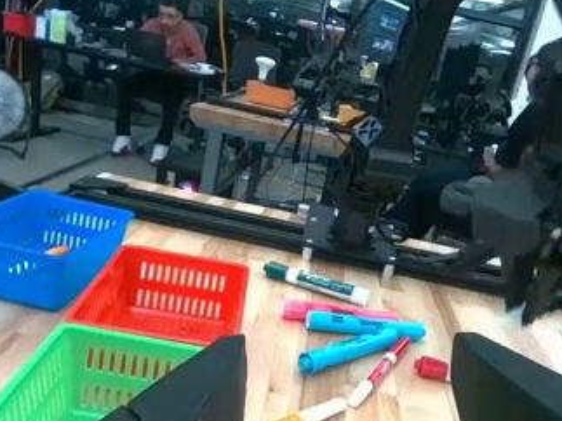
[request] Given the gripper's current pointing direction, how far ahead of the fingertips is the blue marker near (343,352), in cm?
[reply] 33.6 cm
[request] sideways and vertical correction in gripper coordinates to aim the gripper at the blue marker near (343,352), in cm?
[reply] right by 2.4 cm, down by 18.2 cm
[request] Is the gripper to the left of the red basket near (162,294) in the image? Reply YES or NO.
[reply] NO
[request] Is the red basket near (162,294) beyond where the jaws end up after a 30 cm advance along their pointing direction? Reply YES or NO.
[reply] YES
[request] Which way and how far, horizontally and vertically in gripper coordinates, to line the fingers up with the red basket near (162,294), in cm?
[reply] left by 13.8 cm, down by 14.4 cm
